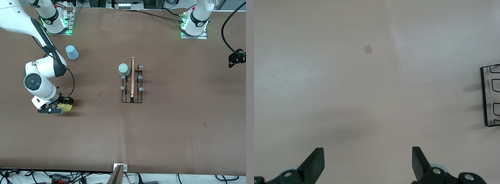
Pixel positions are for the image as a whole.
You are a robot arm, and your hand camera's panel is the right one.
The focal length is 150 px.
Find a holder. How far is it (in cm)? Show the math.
Position in the image: (489, 96)
Edge pixels: (490, 65), (490, 126)
Size in the image = 126 - 65 = 61 px
Real size ≈ 22.7 cm
Distance from the camera = focal length * real size / size in the image = 150 * 22.7 / 61 = 55.8 cm
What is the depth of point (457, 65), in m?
0.54
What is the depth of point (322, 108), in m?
0.57
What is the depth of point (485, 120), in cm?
55.4
